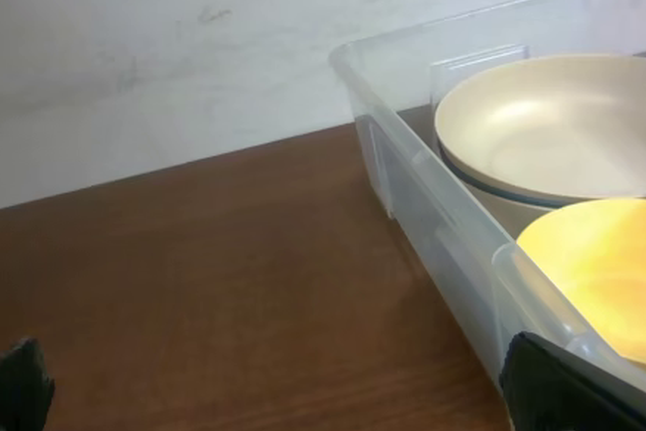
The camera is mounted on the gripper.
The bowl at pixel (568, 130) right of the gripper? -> Yes
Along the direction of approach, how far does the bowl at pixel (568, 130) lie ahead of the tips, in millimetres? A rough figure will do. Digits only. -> 322
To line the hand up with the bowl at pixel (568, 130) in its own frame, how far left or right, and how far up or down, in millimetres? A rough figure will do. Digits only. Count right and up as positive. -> [247, -59]
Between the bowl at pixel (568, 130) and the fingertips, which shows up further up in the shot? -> The bowl at pixel (568, 130)
